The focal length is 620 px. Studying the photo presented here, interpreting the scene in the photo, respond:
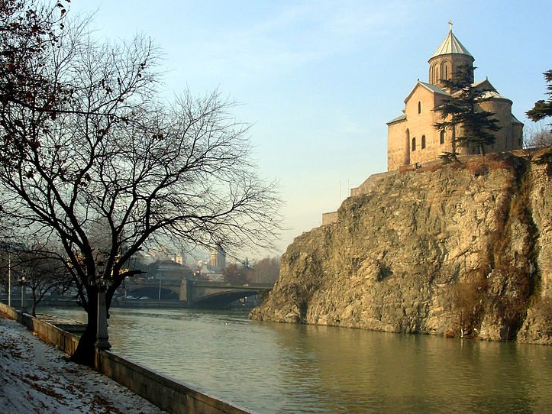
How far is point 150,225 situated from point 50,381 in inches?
261

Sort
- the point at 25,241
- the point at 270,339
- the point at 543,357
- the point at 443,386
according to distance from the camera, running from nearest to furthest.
1. the point at 25,241
2. the point at 443,386
3. the point at 543,357
4. the point at 270,339

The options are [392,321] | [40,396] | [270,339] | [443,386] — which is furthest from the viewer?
[392,321]

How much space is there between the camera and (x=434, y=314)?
50.0 m

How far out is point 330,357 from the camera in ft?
109

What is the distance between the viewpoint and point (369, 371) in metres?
28.1

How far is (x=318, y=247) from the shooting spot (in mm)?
66317

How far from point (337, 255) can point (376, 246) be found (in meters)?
6.23

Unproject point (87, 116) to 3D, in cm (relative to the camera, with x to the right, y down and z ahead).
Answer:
(-447, -214, 1485)

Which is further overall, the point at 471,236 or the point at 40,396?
the point at 471,236

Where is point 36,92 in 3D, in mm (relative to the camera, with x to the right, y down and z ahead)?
(-3829, -1836, 10024)

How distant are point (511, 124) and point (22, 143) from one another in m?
56.5

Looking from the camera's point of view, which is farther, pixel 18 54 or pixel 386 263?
pixel 386 263

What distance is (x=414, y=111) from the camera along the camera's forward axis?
62933 millimetres

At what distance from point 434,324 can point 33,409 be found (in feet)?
144

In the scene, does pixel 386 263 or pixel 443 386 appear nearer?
pixel 443 386

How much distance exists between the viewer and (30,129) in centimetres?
1317

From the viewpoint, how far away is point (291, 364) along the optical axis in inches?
1185

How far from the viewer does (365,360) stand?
106 ft

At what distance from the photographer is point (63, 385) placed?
13.9 m

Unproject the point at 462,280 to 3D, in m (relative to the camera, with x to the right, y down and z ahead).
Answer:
(14.84, 5.87, 49.51)

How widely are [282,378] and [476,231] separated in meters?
30.1

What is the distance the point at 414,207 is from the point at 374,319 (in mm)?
10597
